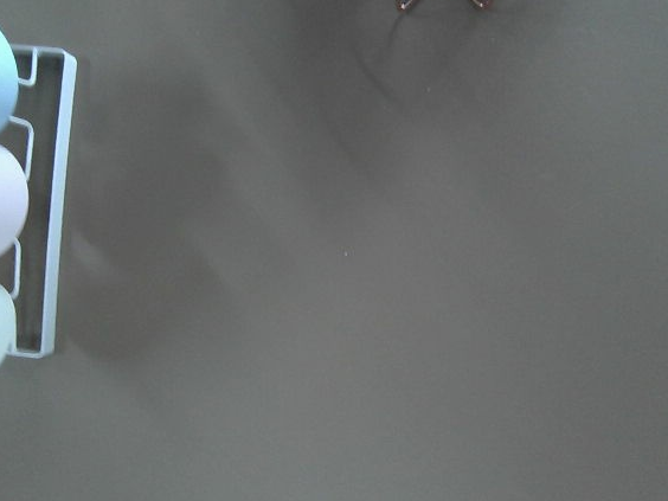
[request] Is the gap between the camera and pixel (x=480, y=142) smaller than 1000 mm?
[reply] yes
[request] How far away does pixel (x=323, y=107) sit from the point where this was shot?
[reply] 414 mm
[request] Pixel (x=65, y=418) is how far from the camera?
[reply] 432 mm
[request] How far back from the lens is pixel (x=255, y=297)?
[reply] 417 mm
